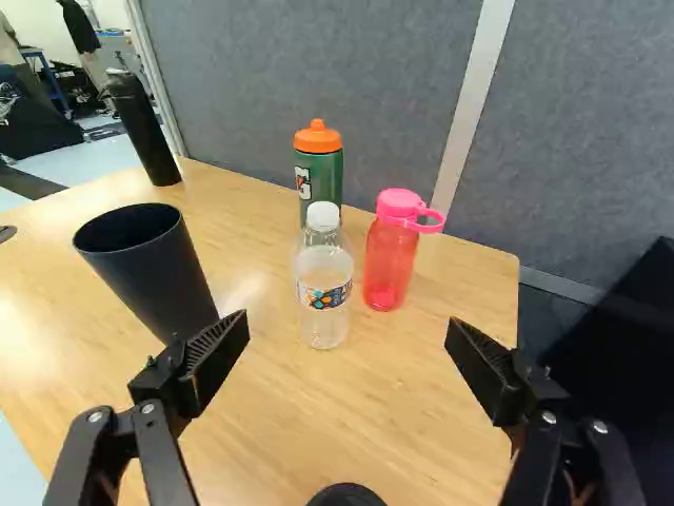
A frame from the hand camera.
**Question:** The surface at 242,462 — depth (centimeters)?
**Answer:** about 24.2 centimeters

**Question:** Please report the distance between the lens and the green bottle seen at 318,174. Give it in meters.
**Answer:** about 0.369 meters

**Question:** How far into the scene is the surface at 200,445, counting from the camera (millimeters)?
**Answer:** about 250 millimeters

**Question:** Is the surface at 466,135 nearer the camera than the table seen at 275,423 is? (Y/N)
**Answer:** N

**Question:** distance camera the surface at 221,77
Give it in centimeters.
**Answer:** about 62.1 centimeters

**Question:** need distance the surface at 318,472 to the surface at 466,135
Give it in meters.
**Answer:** about 0.534 meters

